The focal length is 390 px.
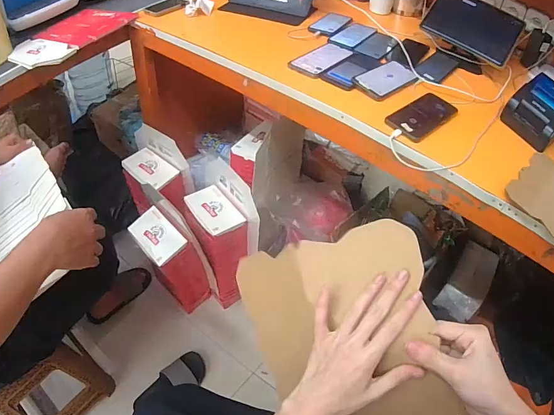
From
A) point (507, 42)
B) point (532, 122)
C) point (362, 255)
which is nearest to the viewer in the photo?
point (362, 255)

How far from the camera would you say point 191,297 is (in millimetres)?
1279

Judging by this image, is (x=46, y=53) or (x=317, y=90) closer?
(x=317, y=90)

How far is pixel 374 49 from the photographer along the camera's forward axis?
0.899 m

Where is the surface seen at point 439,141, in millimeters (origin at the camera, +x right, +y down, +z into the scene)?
(301, -122, 663)

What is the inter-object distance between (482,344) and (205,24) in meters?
0.988

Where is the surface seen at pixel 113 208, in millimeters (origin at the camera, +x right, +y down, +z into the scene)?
(-657, 8, 1454)

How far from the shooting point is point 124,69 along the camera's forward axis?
1.989m

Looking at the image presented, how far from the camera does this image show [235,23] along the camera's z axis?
3.225 ft

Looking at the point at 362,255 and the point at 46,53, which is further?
the point at 46,53

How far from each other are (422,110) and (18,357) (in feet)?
3.385

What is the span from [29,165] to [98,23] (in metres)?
0.535

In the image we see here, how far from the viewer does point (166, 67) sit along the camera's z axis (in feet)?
4.029

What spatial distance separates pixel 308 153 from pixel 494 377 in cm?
138.8

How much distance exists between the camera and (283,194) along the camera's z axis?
3.623 feet

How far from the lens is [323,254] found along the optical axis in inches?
15.34

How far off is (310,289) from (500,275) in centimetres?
111.2

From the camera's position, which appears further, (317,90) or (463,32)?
(463,32)

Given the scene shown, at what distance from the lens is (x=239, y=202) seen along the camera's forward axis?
1147 mm

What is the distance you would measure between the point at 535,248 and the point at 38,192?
36.23 inches

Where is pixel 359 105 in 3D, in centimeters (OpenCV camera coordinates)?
(15.8, -19.7, 71.4)

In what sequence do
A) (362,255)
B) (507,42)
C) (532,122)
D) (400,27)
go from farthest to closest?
(400,27) > (507,42) > (532,122) > (362,255)

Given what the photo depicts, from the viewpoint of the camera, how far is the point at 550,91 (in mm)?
678
